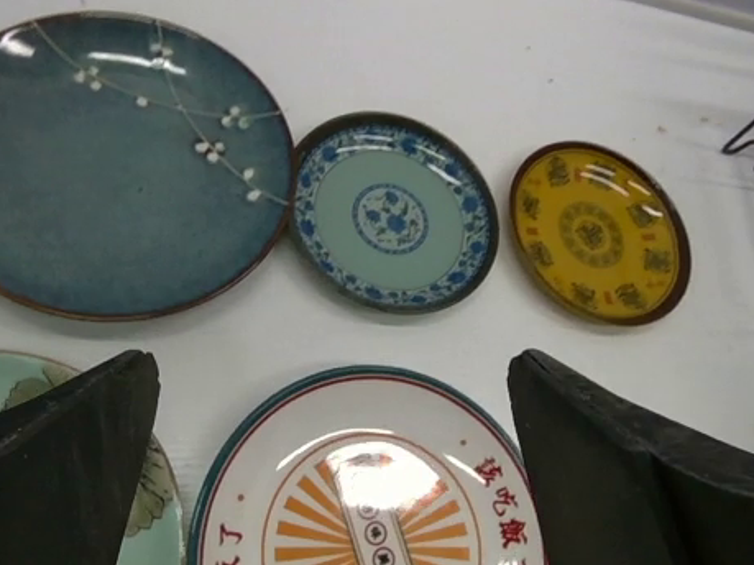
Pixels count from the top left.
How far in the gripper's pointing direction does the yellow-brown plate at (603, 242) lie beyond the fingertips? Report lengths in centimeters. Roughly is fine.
That'd be 25 centimeters.
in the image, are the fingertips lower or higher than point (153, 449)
In the image, the fingertips appear higher than point (153, 449).
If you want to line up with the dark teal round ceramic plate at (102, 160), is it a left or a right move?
Easy: left.
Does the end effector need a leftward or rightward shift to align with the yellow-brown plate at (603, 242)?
Easy: right.
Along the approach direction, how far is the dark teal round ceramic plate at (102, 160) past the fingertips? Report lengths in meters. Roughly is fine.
The dark teal round ceramic plate at (102, 160): 0.23 meters.
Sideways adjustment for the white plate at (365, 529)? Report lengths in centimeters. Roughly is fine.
Roughly 1 centimeter to the right.
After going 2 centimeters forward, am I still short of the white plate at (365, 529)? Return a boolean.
true
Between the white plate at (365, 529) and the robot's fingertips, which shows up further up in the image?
The robot's fingertips are further up in the image.
